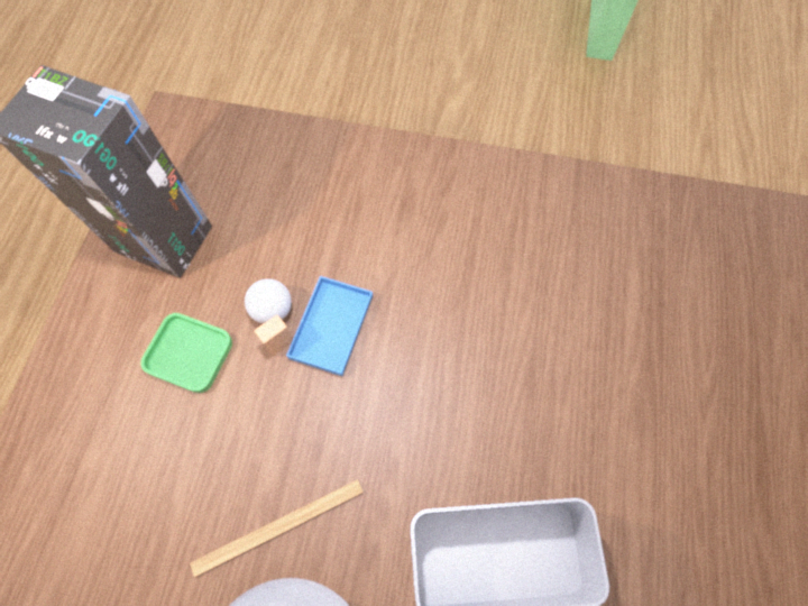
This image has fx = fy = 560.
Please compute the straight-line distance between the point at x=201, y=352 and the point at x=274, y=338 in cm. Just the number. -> 11.0
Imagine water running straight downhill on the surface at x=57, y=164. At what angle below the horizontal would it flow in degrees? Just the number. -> 90
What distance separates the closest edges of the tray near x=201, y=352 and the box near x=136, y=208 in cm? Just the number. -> 5.5
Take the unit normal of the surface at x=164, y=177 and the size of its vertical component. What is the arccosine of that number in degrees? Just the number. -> 90
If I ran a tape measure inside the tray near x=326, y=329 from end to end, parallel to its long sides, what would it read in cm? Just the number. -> 11.1
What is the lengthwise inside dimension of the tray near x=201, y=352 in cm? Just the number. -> 8.5
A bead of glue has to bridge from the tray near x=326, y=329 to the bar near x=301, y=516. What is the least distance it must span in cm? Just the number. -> 12.5
